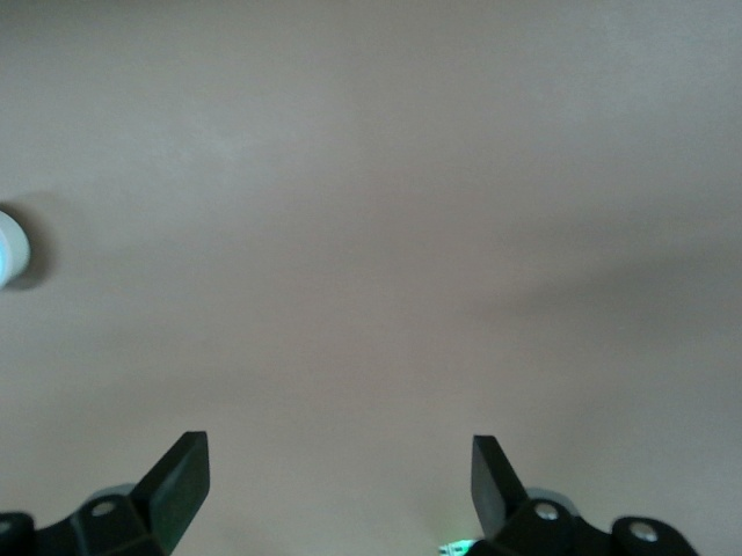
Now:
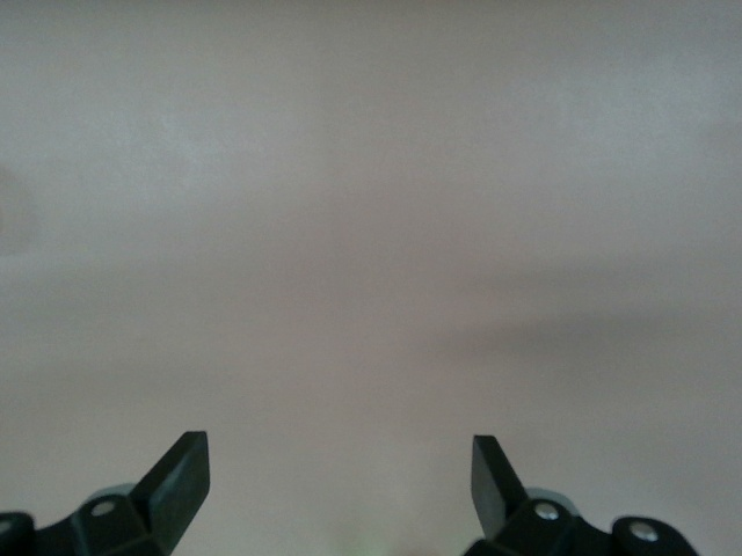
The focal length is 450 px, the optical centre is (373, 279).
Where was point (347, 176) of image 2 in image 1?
[385, 149]
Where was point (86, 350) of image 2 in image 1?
[155, 358]
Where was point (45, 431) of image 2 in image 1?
[131, 439]
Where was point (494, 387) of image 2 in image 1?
[569, 349]
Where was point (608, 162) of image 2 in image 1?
[672, 87]
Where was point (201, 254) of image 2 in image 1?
[250, 250]
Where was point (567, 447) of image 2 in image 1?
[656, 405]
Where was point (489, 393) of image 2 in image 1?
[564, 356]
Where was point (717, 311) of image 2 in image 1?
out of view
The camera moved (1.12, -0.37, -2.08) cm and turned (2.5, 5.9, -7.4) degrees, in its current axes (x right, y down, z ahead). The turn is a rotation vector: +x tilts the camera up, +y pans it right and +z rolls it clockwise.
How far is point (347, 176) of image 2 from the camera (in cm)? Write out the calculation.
Same point in image 1: (385, 149)
Lens distortion: small
Without the rotation = (385, 149) rotated by (-2.5, -5.9, 7.4) degrees = (354, 170)
Shift in x = 354 - 347 = 7 px, too small to triangulate
Depth by eye ≈ 56.1 cm
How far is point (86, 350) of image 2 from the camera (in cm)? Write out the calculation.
Same point in image 1: (155, 358)
Lens distortion: small
Without the rotation = (155, 358) rotated by (-2.5, -5.9, 7.4) degrees = (82, 350)
Shift in x = 82 - 86 = -4 px, too small to triangulate
Depth by eye ≈ 60.7 cm
